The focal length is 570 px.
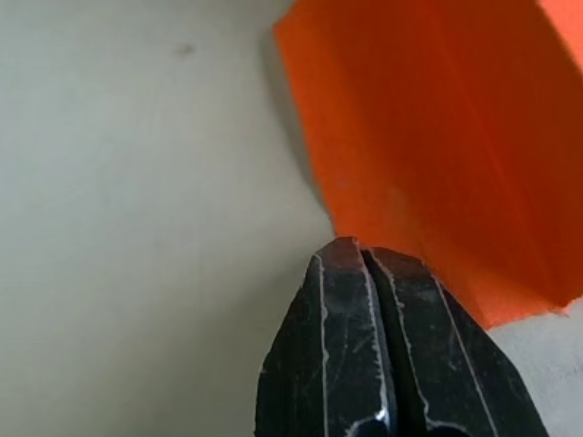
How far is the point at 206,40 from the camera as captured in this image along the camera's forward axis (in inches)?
5.09

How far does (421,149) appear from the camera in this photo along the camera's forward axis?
10.9cm

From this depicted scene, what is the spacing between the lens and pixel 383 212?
107 millimetres

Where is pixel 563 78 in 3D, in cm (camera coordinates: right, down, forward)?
(4.2, -2.1, 8.4)

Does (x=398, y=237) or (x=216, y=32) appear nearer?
(x=398, y=237)

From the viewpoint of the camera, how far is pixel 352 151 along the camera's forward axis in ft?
0.368

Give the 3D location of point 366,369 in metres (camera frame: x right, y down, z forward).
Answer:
(0.008, 0.017, 0.064)

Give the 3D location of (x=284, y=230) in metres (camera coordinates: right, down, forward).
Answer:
(-0.001, 0.002, 0.111)

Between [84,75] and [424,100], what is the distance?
0.243ft

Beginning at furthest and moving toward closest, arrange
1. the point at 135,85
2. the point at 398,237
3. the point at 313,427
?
the point at 135,85 → the point at 398,237 → the point at 313,427

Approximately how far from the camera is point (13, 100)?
12.5 cm

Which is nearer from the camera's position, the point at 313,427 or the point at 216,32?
the point at 313,427

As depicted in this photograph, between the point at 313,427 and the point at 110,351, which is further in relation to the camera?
the point at 110,351

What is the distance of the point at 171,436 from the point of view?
3.87 inches

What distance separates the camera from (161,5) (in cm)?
13.3

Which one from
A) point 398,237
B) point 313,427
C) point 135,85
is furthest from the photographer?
point 135,85

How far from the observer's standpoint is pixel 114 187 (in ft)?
0.385

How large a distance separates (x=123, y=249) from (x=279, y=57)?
2.07 inches

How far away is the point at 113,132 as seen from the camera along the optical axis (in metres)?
0.122

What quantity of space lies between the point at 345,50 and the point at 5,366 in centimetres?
8.9

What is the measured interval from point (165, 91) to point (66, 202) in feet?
0.103

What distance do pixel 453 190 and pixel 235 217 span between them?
0.138 feet

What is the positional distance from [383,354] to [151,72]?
0.088m
